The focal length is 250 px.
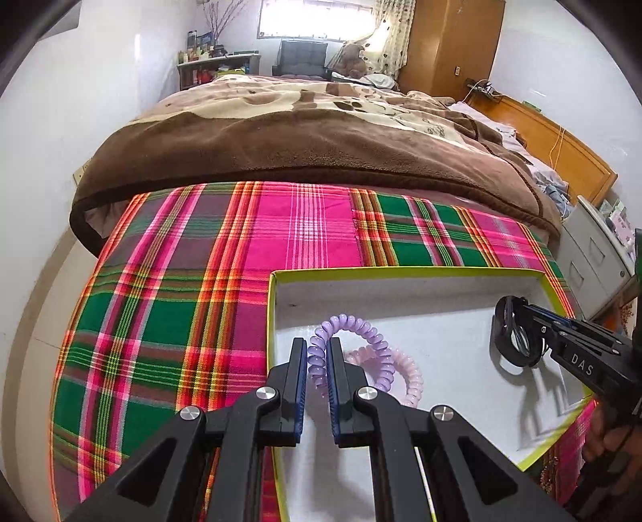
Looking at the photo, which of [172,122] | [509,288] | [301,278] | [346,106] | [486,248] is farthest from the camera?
[346,106]

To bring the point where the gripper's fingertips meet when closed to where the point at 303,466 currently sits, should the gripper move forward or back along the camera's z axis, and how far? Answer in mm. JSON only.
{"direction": "back", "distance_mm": 26}

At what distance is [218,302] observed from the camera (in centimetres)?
16.2

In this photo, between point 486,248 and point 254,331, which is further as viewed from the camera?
point 486,248

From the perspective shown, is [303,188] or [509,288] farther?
[303,188]

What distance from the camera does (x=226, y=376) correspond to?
0.434 feet

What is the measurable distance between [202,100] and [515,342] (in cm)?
93.8

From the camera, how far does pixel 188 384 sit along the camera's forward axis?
0.124 m

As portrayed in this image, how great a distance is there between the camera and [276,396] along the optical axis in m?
0.073

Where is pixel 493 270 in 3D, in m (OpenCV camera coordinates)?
(0.150, -0.009, 0.172)

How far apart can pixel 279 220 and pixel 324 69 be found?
2.457 meters

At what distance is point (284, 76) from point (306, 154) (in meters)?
1.925

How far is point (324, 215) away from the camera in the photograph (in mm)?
232

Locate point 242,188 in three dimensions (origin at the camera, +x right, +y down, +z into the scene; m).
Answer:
(-0.081, -0.099, 0.243)

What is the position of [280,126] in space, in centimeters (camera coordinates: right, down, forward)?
(-9.3, -37.9, 51.6)

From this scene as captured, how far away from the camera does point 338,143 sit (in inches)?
20.27

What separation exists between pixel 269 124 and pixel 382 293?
546mm

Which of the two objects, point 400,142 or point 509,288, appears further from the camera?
point 400,142

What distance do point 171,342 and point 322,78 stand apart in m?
2.479

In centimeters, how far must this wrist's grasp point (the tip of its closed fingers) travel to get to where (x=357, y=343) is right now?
3.5

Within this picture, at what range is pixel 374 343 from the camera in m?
0.135

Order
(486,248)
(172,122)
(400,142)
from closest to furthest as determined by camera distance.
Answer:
(486,248) → (172,122) → (400,142)

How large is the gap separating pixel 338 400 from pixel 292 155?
20.75 inches

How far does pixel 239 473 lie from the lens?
0.135 ft

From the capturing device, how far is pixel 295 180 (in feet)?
1.643

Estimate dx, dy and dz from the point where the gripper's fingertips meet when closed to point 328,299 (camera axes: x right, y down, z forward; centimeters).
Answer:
(0.7, -2.3, 3.0)

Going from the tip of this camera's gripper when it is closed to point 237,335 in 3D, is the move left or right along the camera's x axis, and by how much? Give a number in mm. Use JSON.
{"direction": "left", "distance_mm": 51}
